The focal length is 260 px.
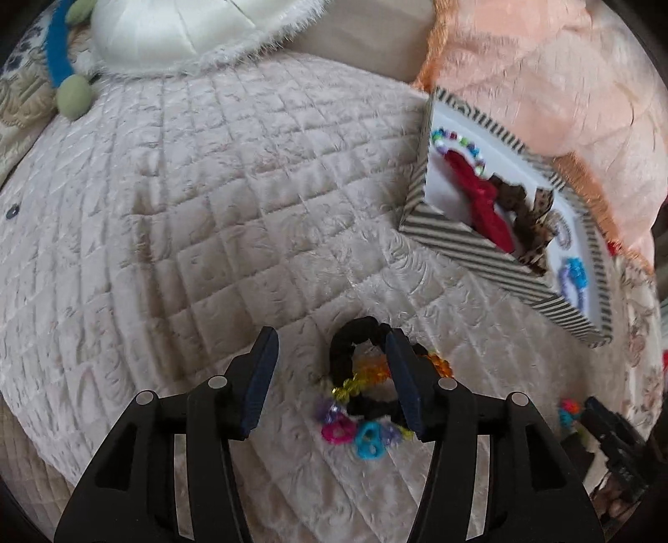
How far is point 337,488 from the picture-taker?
10.3 centimetres

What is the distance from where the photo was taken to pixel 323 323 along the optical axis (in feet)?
0.465

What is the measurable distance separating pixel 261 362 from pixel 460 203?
20.7 centimetres

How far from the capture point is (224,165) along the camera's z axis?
0.555ft

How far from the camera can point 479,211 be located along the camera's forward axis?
0.184m

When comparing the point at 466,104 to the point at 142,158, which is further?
the point at 466,104

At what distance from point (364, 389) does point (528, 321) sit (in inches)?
6.65

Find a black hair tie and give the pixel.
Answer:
(354, 338)

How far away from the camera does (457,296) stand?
0.556 feet

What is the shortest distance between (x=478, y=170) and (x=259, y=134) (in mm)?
221

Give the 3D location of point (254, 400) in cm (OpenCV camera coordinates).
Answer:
(-2.6, 4.3, 7.7)

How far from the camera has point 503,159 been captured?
265 mm

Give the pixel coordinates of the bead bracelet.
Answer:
(367, 401)

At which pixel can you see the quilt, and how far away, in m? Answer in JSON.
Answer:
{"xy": [187, 209], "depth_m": 0.149}

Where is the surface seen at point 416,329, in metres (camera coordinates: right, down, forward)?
(0.054, 0.035, 0.152)

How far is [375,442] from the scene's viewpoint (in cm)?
11.2

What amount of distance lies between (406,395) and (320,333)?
0.068 m

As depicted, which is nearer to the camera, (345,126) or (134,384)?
(134,384)

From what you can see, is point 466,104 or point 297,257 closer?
point 297,257

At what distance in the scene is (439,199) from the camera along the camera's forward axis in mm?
199
